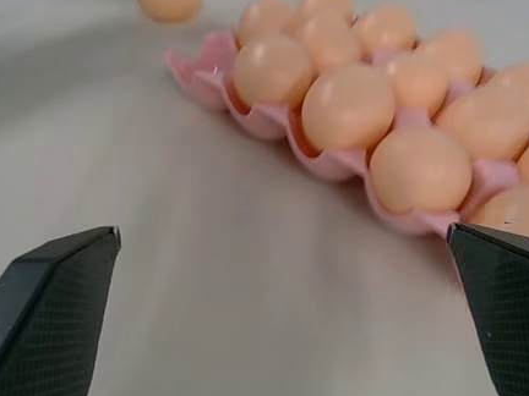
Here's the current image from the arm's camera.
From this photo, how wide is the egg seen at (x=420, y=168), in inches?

1.6 in

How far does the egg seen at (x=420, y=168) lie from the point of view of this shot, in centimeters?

18.9 cm

